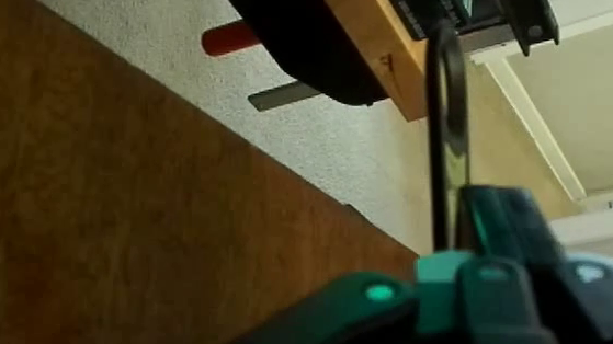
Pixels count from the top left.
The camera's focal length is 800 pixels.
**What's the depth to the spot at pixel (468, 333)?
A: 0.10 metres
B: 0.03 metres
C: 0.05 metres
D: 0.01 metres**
A: 0.10 metres

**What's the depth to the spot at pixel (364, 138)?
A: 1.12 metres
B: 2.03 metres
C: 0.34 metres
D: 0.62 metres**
B: 2.03 metres

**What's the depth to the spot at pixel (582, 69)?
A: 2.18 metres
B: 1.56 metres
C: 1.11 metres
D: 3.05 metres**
D: 3.05 metres

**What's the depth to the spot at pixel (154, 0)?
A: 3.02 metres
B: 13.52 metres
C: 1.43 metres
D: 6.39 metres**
C: 1.43 metres

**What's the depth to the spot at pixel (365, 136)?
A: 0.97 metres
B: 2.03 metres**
B: 2.03 metres

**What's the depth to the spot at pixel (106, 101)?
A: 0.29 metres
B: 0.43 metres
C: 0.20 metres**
C: 0.20 metres

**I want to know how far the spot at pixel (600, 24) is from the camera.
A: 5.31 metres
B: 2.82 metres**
B: 2.82 metres

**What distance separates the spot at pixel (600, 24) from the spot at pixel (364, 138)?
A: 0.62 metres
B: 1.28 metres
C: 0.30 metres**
B: 1.28 metres

